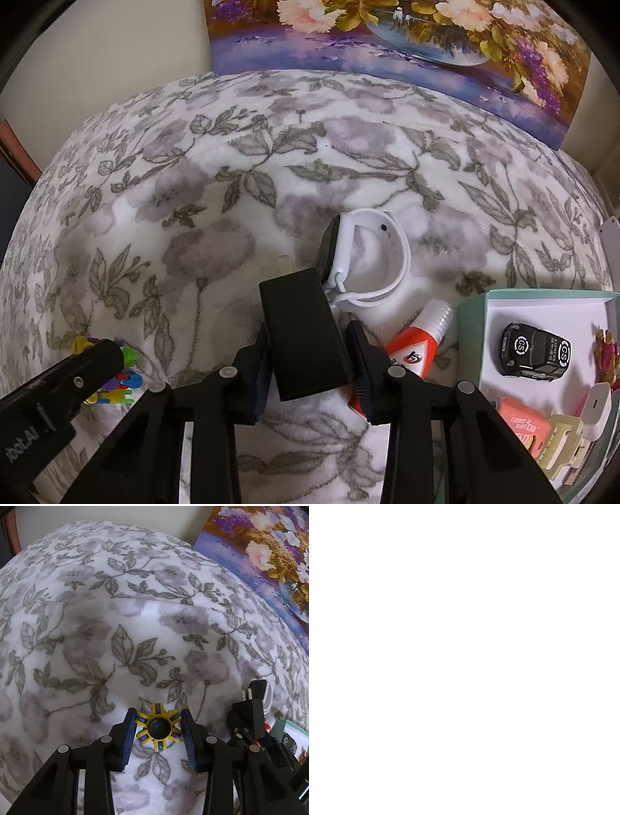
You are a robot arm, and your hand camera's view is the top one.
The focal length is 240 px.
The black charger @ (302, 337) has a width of 27 mm.
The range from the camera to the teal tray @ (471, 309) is 106 mm.
